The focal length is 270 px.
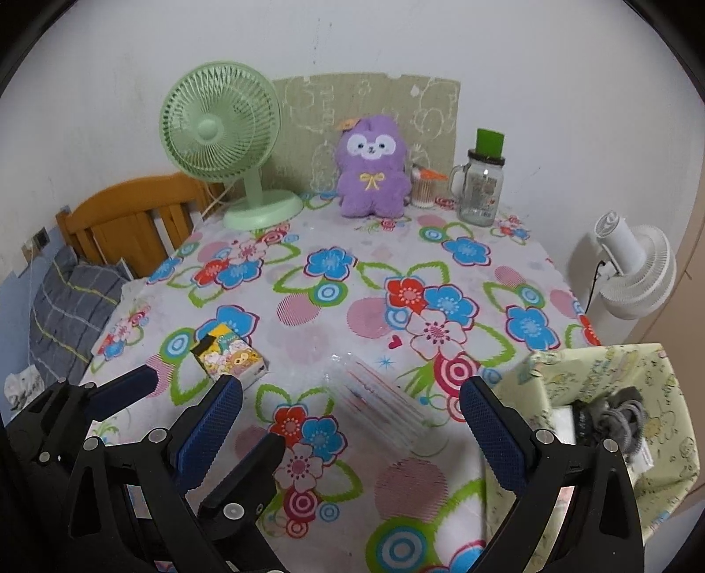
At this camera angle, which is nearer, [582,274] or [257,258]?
[257,258]

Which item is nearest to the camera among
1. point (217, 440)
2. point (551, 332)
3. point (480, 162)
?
point (217, 440)

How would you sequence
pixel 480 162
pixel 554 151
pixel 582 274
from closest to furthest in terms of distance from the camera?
pixel 480 162, pixel 554 151, pixel 582 274

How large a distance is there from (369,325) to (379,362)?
0.05 meters

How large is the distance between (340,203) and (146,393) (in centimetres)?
50.7

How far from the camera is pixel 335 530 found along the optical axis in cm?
14.7

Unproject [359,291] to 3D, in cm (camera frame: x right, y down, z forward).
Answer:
(1.2, -1.4, 33.8)

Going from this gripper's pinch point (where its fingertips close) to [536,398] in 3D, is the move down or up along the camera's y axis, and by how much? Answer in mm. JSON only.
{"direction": "down", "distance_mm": 18}

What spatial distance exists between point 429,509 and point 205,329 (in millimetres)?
302

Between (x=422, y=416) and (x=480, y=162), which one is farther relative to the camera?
(x=480, y=162)

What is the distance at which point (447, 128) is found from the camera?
46.7 cm

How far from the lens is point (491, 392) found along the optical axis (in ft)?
0.30

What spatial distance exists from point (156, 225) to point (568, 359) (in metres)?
0.97

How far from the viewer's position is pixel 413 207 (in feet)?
1.73

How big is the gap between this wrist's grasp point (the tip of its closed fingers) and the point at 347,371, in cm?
10.7

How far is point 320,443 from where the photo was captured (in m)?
0.20

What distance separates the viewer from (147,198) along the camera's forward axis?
58.4 cm

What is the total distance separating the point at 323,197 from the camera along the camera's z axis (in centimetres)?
57.8

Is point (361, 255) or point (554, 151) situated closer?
point (361, 255)

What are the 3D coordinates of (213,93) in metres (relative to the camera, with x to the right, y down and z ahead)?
(-0.199, -0.303, 0.268)

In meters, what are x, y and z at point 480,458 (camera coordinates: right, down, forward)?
(0.109, 0.131, 0.181)

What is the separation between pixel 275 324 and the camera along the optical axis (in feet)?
0.99

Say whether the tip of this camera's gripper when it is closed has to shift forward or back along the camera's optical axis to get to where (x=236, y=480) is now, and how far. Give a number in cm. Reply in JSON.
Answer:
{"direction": "back", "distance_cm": 5.4}

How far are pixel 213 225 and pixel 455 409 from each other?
55.0cm

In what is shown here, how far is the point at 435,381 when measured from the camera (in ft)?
0.79

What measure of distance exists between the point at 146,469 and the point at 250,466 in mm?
42

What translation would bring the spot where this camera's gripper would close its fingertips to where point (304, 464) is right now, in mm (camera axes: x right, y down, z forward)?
(-38, 93, 59)
